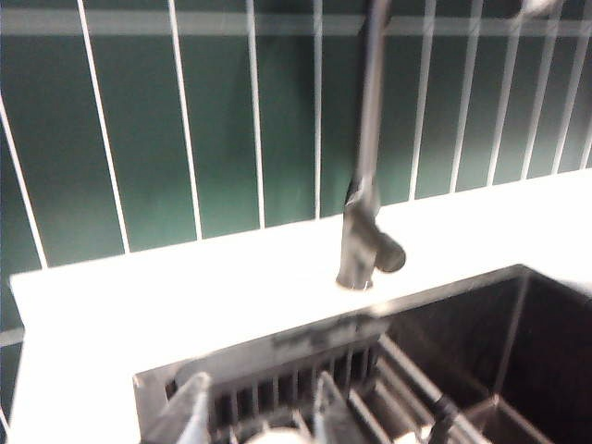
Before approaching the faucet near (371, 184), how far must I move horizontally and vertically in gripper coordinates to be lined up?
It's 7.9 centimeters to the right and 10.4 centimeters down in the gripper's frame.
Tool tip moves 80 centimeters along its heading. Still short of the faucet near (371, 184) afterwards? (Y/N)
N
